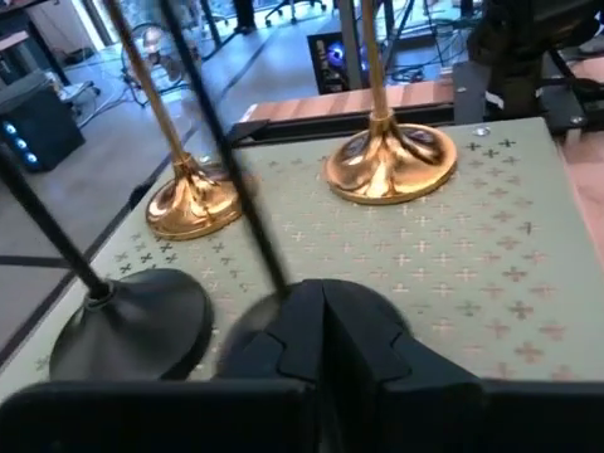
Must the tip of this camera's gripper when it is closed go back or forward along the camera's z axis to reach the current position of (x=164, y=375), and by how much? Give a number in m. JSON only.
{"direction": "forward", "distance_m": 0.033}

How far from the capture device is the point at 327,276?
0.563 ft

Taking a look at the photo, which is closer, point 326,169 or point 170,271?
point 170,271

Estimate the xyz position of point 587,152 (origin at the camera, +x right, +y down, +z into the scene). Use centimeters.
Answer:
(29.0, -7.5, 42.5)

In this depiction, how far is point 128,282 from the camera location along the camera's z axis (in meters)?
0.166

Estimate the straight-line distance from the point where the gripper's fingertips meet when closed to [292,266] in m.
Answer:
0.073

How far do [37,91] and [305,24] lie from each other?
96.71 inches

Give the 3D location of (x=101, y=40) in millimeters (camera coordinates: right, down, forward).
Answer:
(-2142, -1979, 4246)

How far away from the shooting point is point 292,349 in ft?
0.222

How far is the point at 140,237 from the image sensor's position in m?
0.226

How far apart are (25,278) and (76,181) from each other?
1.018 m

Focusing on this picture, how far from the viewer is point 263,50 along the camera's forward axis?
3.770 metres

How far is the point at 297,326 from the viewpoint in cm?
7.7

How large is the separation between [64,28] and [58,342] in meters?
4.780

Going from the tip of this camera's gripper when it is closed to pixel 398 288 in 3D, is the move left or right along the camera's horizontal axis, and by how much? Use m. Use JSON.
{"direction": "right", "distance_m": 0.031}

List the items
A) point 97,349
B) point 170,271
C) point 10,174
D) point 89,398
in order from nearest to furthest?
point 89,398 < point 10,174 < point 97,349 < point 170,271

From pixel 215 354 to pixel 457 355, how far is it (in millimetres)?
87

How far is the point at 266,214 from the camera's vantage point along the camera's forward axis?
21.5 centimetres

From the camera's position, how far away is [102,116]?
12.448 ft

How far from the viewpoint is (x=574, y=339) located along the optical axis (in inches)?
4.93

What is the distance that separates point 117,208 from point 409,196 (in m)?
2.467

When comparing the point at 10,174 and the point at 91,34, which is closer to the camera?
the point at 10,174

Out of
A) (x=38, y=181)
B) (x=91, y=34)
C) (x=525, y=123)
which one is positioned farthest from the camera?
(x=91, y=34)

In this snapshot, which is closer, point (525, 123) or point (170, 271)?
point (170, 271)

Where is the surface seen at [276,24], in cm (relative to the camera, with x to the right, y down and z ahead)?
(-28.0, -215.4, 435.0)

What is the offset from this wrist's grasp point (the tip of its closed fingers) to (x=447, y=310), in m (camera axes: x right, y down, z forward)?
(0.045, 0.009, 0.034)

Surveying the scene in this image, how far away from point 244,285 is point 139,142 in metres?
3.208
